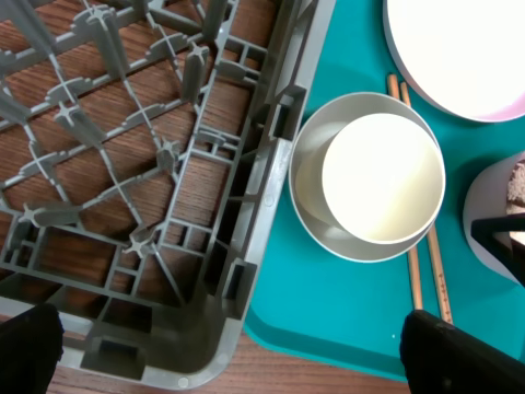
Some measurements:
please estimate depth for the small white cup @ [369, 186]
Around 20.8 cm
To grasp the small white cup @ [369, 186], what opening width is needed?
Around 7.8 cm
So how far is the teal tray @ [330, 308] from the small white cup @ [369, 186]?
Around 12.8 cm
